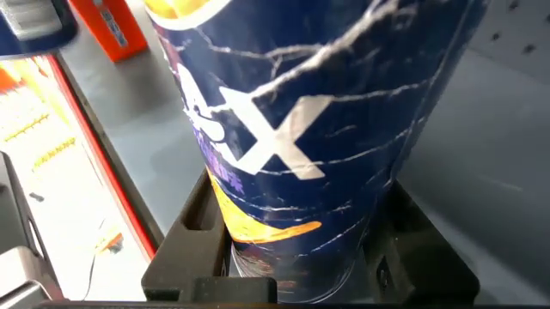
Where along the depth axis is the point at 469,90, counting from the camera, in m? Tell me briefly.
=> Approximately 0.220 metres.
Is the point at 514,107 more remote from the camera than the point at 519,243? Reply YES or NO.
=> YES
Between the point at 469,90 and the point at 519,243, what's the distance, in m? Tell me briefly.
=> Close to 0.122 metres.
what is distance of the point at 193,148 to the camera
[m] Answer in a sentence.
=> That's 0.215 metres.
The point at 434,122 is how far from the camera, in m? Answer in a sentence.
=> I'd say 0.208 metres.
